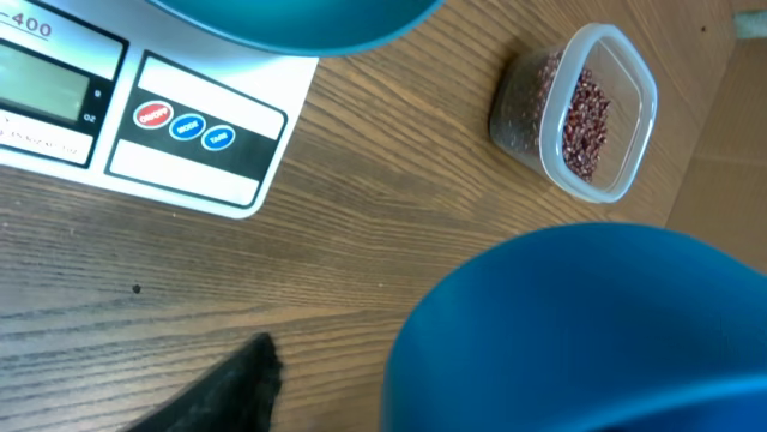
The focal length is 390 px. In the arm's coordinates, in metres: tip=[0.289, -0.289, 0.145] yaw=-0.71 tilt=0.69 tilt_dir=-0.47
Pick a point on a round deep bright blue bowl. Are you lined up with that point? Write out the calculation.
Round deep bright blue bowl: pixel (294, 28)
Going straight down, the gripper lands at: (212, 215)
Gap right in the image ~ 0.022 m
Gap up in the image ~ 0.083 m
Image right, in the arm's axes = (cos(yaw), sin(yaw)) = (cos(-0.71), sin(-0.71)) = (0.758, -0.652)
Image up, in the arm's axes = (-sin(yaw), cos(yaw)) = (0.652, 0.758)
Move = gap right * image right + gap up * image up = 0.022 * (0.758, -0.652) + 0.083 * (0.652, 0.758) = (0.071, 0.049) m
Target = tip + move = (0.289, -0.289) + (0.071, 0.049) = (0.360, -0.240) m
Distance to move = sqrt(0.071**2 + 0.049**2) = 0.086 m
Lined up (within 0.02 m)? 0.086 >= 0.02, so no
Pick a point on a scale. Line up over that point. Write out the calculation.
Scale: pixel (150, 109)
Going straight down, the gripper lands at: (212, 215)
Gap right in the image ~ -0.021 m
Gap up in the image ~ 0.053 m
Image right, in the arm's axes = (cos(yaw), sin(yaw)) = (cos(-0.71), sin(-0.71)) = (0.758, -0.652)
Image up, in the arm's axes = (-sin(yaw), cos(yaw)) = (0.652, 0.758)
Move = gap right * image right + gap up * image up = -0.021 * (0.758, -0.652) + 0.053 * (0.652, 0.758) = (0.019, 0.054) m
Target = tip + move = (0.289, -0.289) + (0.019, 0.054) = (0.308, -0.235) m
Distance to move = sqrt(0.019**2 + 0.054**2) = 0.057 m
Lined up before moving (within 0.02 m)? 0.057 >= 0.02, so no
